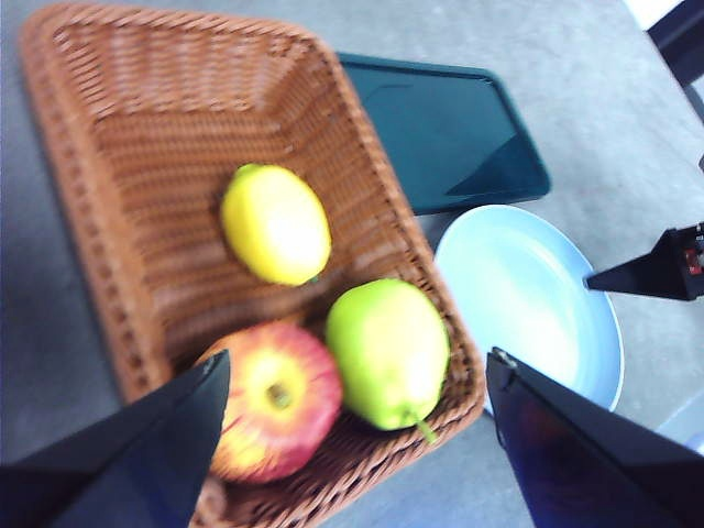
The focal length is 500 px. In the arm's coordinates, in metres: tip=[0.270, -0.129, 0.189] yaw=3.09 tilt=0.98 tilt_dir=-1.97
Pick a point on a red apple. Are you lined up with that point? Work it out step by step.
Red apple: pixel (274, 397)
Going straight down, the gripper lands at: (210, 466)
Error right in the image ≈ 0.010 m
Error up in the image ≈ 0.021 m
Image right, in the arm's axes = (cos(yaw), sin(yaw)) = (cos(3.09), sin(3.09)) = (-0.999, 0.052)
Image up, in the arm's axes = (-sin(yaw), cos(yaw)) = (-0.052, -0.999)
Move = error right × image right + error up × image up = 0.010 × (-0.999, 0.052) + 0.021 × (-0.052, -0.999) = (-0.011, -0.020) m
New position = tip + move = (0.270, -0.129) + (-0.011, -0.020) = (0.259, -0.149) m
Length of the move = √((-0.011)² + (-0.020)²) = 0.023 m
Lined up (within 0.02 m)? 0.023 ≥ 0.02, so no
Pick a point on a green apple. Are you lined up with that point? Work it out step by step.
Green apple: pixel (388, 351)
Going straight down, the gripper lands at: (210, 466)
Error right in the image ≈ 0.067 m
Error up in the image ≈ 0.051 m
Image right, in the arm's axes = (cos(yaw), sin(yaw)) = (cos(3.09), sin(3.09)) = (-0.999, 0.052)
Image up, in the arm's axes = (-sin(yaw), cos(yaw)) = (-0.052, -0.999)
Move = error right × image right + error up × image up = 0.067 × (-0.999, 0.052) + 0.051 × (-0.052, -0.999) = (-0.070, -0.047) m
New position = tip + move = (0.270, -0.129) + (-0.070, -0.047) = (0.200, -0.176) m
Length of the move = √((-0.070)² + (-0.047)²) = 0.084 m
Lined up (within 0.02 m)? 0.084 ≥ 0.02, so no
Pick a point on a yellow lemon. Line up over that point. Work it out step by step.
Yellow lemon: pixel (274, 223)
Going straight down, the gripper lands at: (210, 466)
Error right in the image ≈ 0.003 m
Error up in the image ≈ 0.119 m
Image right, in the arm's axes = (cos(yaw), sin(yaw)) = (cos(3.09), sin(3.09)) = (-0.999, 0.052)
Image up, in the arm's axes = (-sin(yaw), cos(yaw)) = (-0.052, -0.999)
Move = error right × image right + error up × image up = 0.003 × (-0.999, 0.052) + 0.119 × (-0.052, -0.999) = (-0.009, -0.119) m
New position = tip + move = (0.270, -0.129) + (-0.009, -0.119) = (0.261, -0.248) m
Length of the move = √((-0.009)² + (-0.119)²) = 0.119 m
Lined up before moving (within 0.02 m)? 0.119 ≥ 0.02, so no
